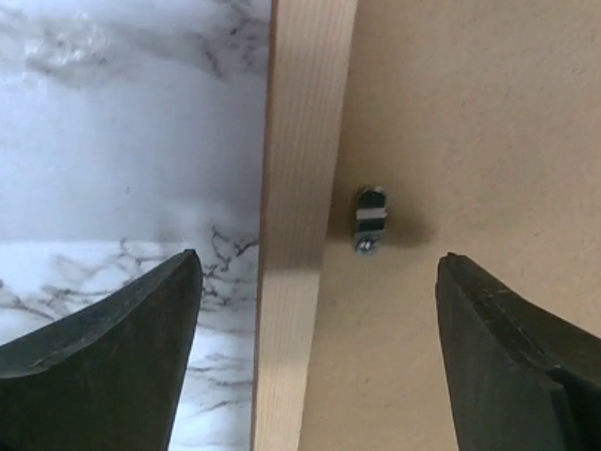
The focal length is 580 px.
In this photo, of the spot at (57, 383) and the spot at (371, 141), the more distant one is the spot at (371, 141).
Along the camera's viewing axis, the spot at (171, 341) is 13 centimeters out.
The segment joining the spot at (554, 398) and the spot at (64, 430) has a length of 6 centimeters.
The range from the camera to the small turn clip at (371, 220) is 16 centimeters.
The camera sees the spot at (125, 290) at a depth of 12 centimeters.
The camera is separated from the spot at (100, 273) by 17 centimeters.
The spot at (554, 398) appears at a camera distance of 7 centimeters.
